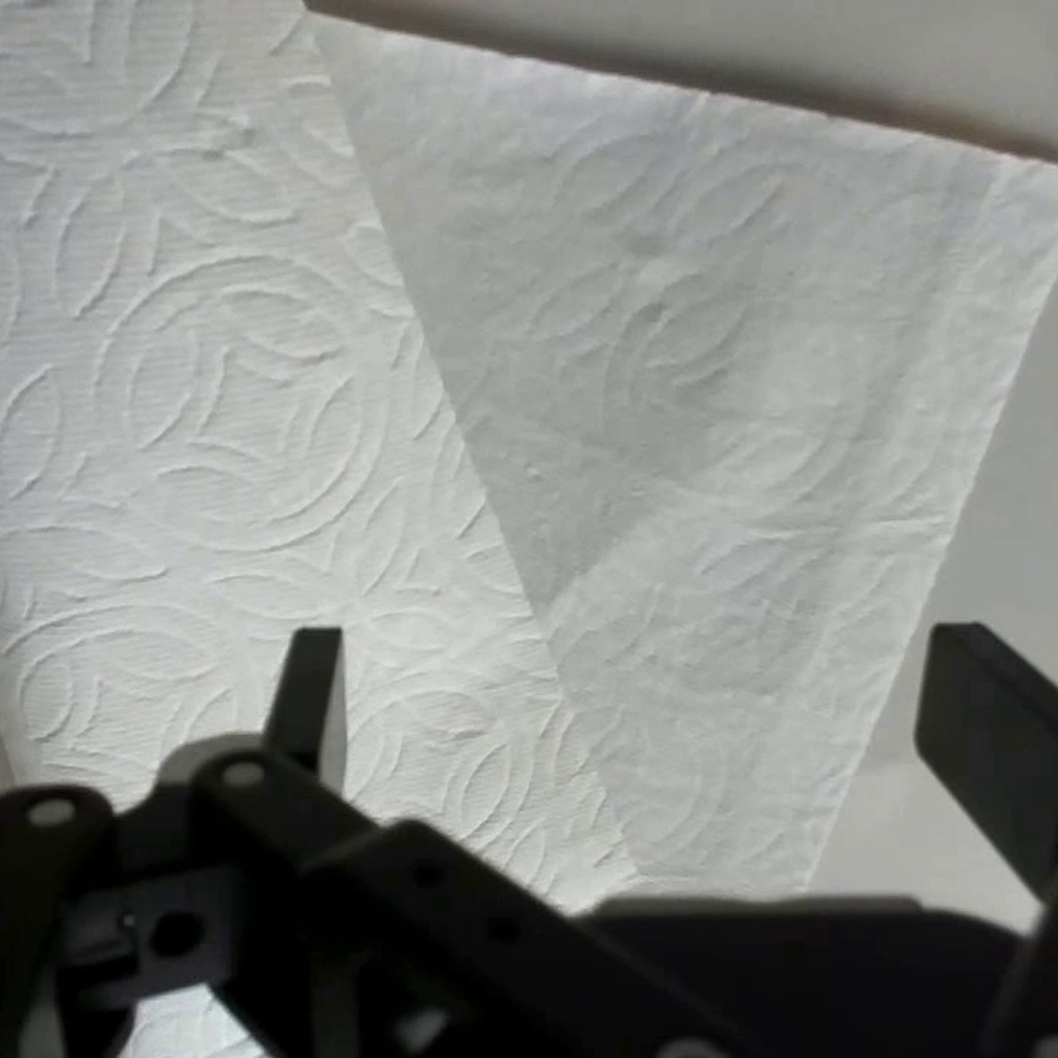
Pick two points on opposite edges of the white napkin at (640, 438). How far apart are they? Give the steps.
True size: about 14.8 cm
Edges: (584, 722), (710, 94)
Apparent size = sqrt((710 - 584)^2 + (722 - 94)^2) = 641 px
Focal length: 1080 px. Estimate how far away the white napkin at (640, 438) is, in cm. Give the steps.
Distance = focal length * true size / apparent size = 1080 * 14.8 / 641 = 24.9 cm
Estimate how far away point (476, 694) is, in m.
0.270
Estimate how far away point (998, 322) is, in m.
0.233
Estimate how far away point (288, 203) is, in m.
0.224
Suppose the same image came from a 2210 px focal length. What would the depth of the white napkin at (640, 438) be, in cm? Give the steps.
Distance = focal length * true size / apparent size = 2210 * 14.8 / 641 = 51.0 cm
